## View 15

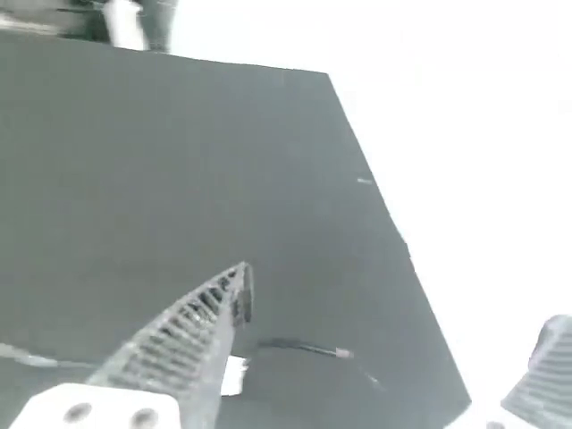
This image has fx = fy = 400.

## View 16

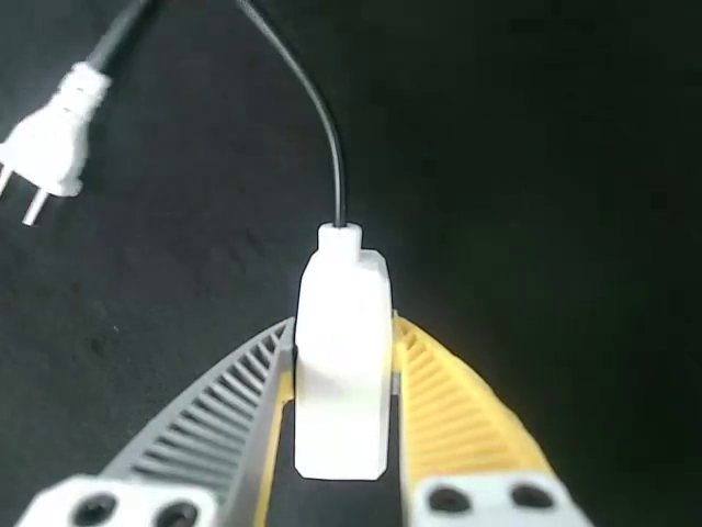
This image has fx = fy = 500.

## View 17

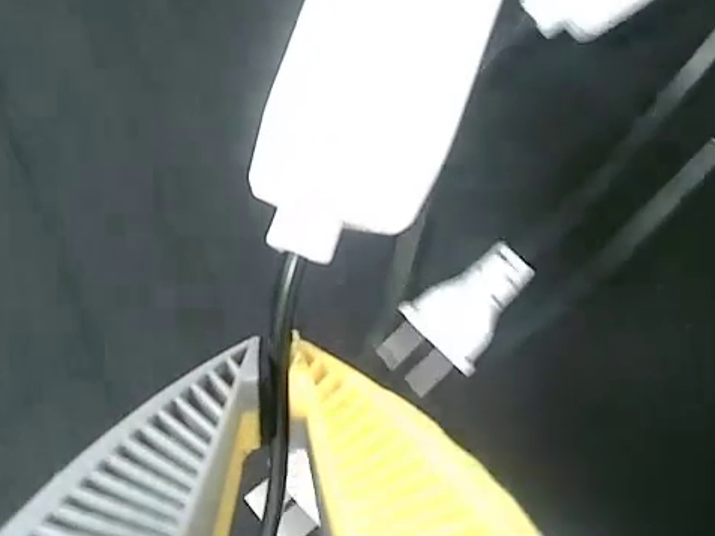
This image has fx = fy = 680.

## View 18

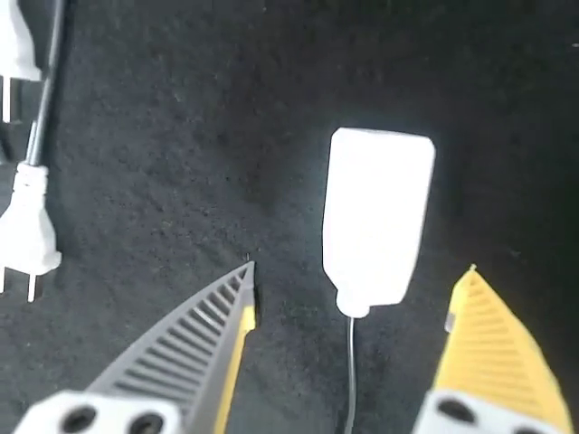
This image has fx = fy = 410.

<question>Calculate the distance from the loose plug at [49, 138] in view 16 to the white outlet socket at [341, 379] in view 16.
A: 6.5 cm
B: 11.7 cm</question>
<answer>B</answer>
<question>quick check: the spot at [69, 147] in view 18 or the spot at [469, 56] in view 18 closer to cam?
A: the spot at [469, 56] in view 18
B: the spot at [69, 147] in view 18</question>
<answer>A</answer>
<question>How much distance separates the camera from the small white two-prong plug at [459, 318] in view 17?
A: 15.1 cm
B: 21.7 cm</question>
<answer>B</answer>
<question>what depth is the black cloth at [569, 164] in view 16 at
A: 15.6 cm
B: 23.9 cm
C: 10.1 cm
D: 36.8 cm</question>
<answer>A</answer>
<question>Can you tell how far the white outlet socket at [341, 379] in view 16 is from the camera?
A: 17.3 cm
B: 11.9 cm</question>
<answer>B</answer>
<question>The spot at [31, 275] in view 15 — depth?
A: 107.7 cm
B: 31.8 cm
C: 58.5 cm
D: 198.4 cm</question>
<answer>B</answer>
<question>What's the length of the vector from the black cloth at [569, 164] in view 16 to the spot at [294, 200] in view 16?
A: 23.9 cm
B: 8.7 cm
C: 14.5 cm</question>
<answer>B</answer>
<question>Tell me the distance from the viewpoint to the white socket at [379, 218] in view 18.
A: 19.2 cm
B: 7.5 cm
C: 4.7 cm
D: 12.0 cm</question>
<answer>D</answer>
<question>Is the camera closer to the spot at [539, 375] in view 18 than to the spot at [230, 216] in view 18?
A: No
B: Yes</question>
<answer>B</answer>
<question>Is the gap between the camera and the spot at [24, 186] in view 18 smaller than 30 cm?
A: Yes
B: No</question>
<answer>A</answer>
